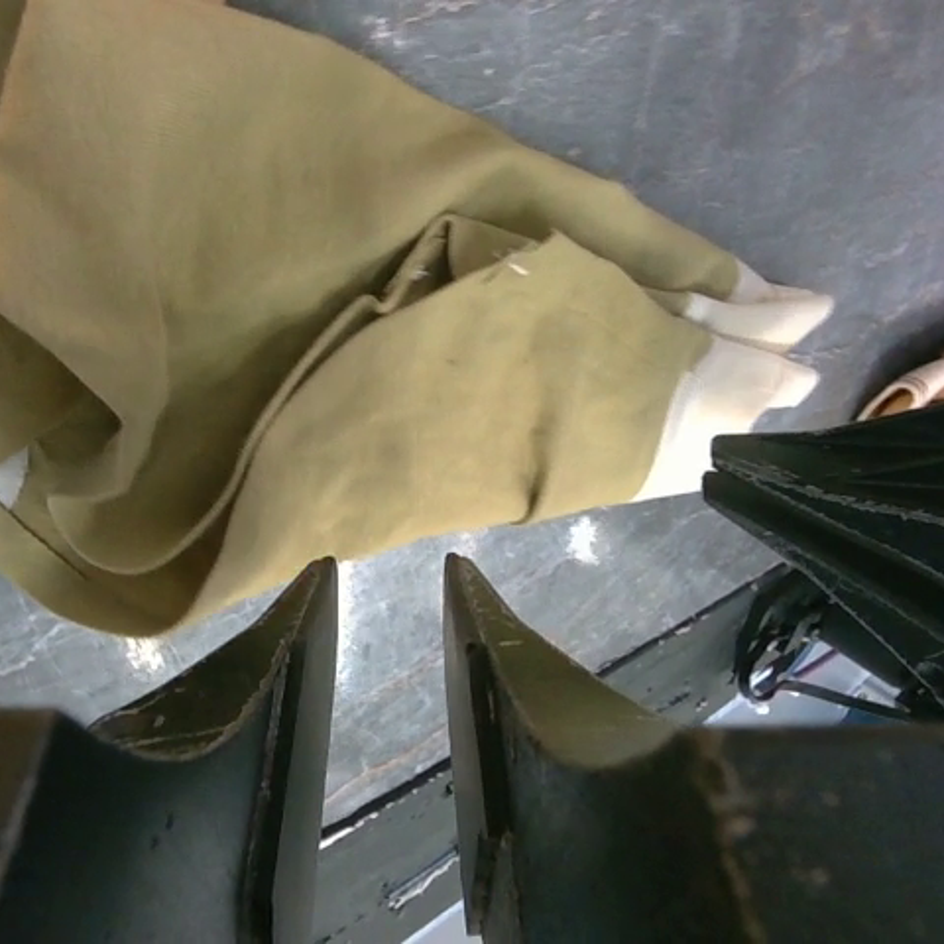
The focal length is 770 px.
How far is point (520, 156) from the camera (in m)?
0.15
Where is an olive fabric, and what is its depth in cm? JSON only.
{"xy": [260, 313], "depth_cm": 13.9}
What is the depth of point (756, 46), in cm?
19.6
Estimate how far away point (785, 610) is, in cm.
44.3
